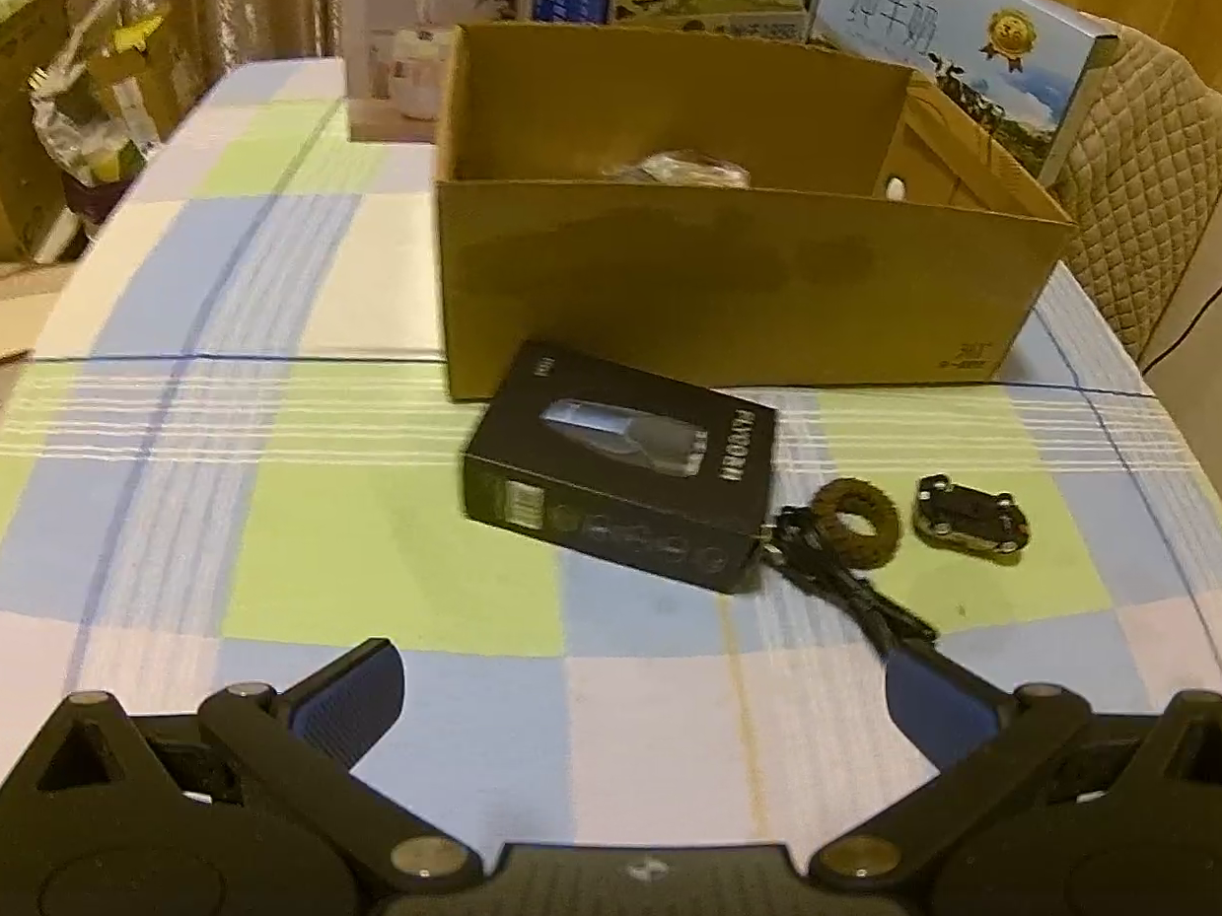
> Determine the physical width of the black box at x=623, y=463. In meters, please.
0.088 m.
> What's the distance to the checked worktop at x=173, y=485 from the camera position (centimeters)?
30.9 cm.
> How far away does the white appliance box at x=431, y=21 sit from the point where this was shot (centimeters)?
44.8 cm.
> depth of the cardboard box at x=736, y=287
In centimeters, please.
34.0 cm.
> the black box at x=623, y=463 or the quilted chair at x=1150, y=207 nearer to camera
The black box.
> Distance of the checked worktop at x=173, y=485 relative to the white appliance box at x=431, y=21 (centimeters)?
37.0 cm.
